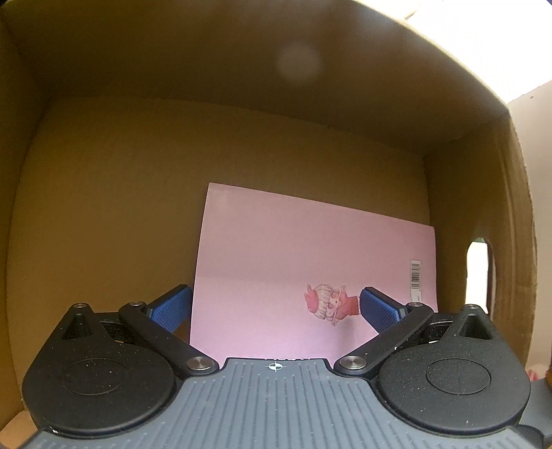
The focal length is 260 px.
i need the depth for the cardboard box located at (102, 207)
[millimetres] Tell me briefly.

About 143mm from the camera.

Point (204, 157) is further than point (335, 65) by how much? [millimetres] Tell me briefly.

Close to 38mm.

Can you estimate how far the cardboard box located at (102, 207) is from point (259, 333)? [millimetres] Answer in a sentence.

I get 127mm.

